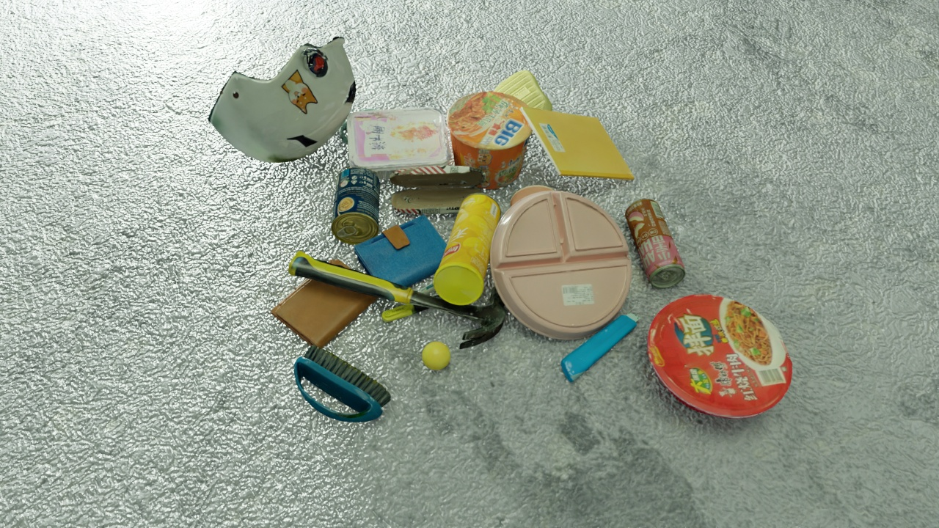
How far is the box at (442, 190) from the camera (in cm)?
113.5
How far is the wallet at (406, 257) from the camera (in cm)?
106.4
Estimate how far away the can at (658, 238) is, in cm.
107.4
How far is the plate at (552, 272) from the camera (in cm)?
99.6
